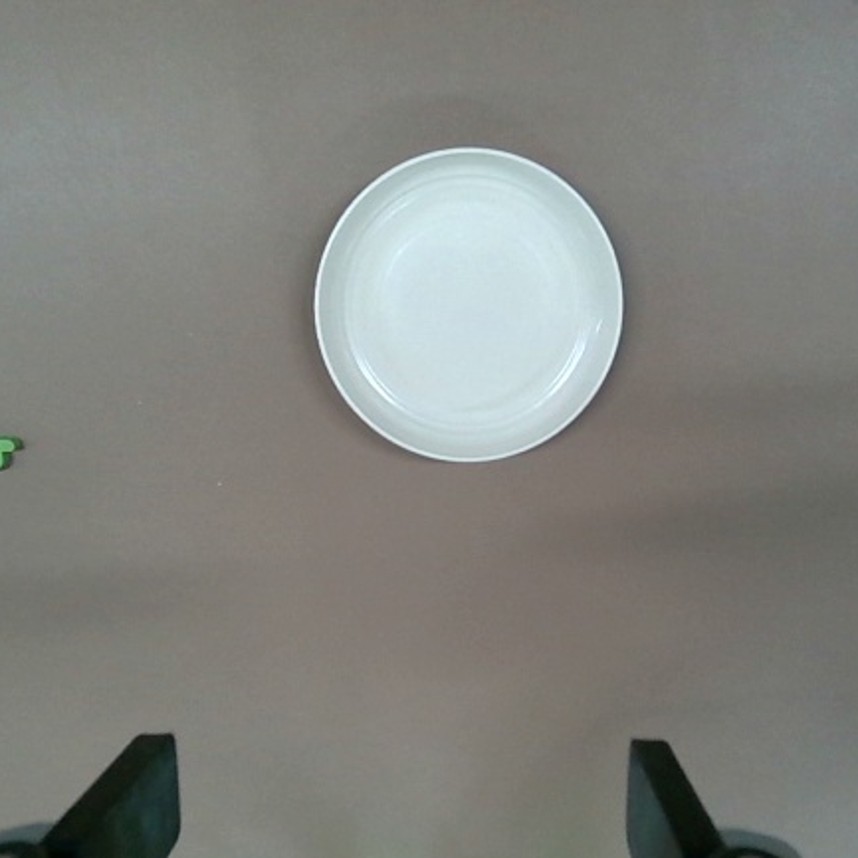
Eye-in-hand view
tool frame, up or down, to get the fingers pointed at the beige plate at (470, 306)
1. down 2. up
2. up
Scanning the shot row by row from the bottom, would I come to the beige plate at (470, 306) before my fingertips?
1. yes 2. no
2. no
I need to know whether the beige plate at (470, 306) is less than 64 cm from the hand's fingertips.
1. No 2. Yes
2. Yes
